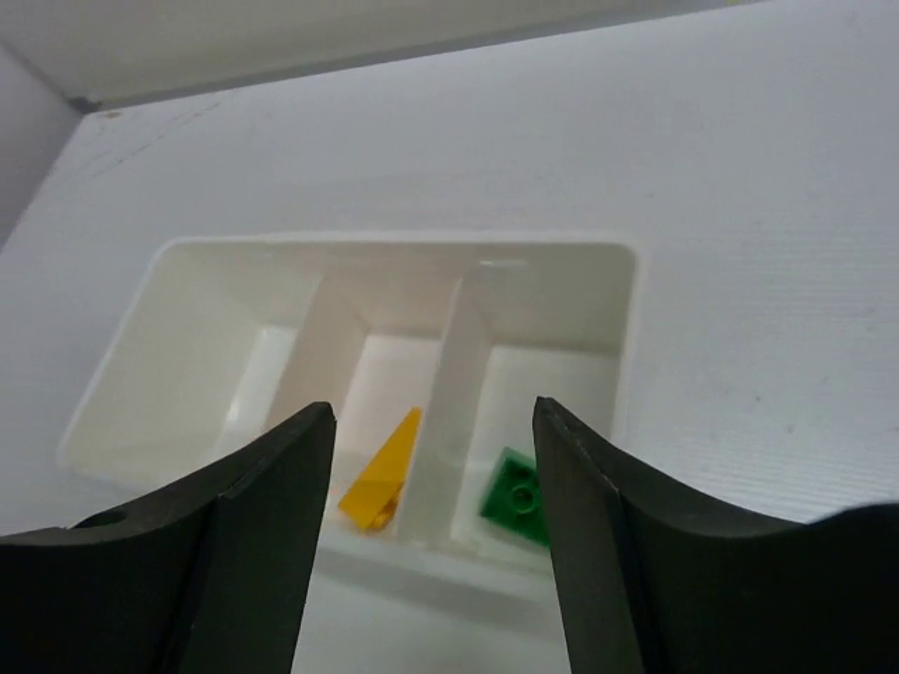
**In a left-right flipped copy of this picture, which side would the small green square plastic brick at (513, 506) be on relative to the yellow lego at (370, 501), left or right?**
left

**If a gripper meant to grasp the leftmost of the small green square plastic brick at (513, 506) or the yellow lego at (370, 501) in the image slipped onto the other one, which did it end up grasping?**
the small green square plastic brick

